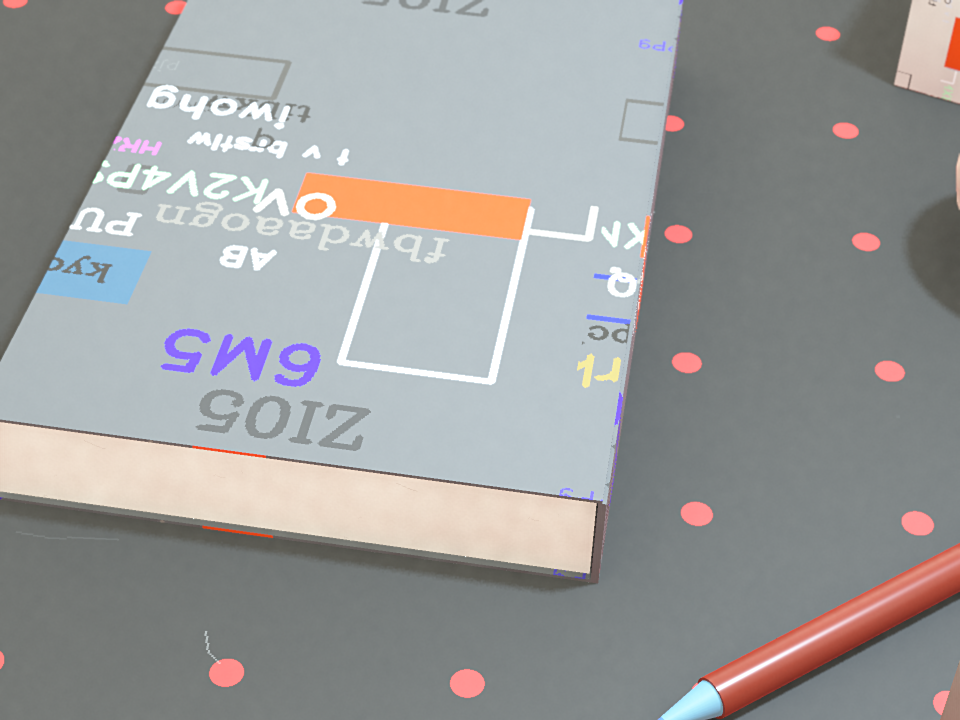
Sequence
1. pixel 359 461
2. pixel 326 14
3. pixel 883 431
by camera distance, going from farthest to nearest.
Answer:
pixel 326 14
pixel 883 431
pixel 359 461

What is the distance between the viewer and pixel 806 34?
644 mm

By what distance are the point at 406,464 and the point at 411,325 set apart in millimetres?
51

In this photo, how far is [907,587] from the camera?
447mm

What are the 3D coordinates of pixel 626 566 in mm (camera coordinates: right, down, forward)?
(37, 53, 464)

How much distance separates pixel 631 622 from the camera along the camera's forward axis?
45.0 cm

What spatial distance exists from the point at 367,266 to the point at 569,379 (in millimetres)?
69

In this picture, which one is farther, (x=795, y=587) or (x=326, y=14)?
(x=326, y=14)

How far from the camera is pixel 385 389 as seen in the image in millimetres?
465

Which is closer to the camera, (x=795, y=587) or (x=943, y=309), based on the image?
(x=795, y=587)

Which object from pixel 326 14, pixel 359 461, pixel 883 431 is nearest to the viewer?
pixel 359 461

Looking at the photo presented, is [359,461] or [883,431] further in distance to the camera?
[883,431]

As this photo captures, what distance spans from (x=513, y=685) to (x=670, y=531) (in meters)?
0.065

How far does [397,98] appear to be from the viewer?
0.557 m

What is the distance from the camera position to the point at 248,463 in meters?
0.453

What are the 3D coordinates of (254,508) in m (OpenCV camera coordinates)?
(-0.057, 0.038, 0.464)

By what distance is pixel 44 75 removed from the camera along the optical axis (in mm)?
615

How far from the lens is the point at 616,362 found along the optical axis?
474 millimetres

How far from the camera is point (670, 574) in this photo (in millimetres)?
462

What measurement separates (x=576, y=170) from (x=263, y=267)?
9.9 centimetres

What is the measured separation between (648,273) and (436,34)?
10.8 cm

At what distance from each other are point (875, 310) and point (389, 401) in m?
0.161

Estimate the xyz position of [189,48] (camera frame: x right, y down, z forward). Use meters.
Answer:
(-0.092, -0.098, 0.574)
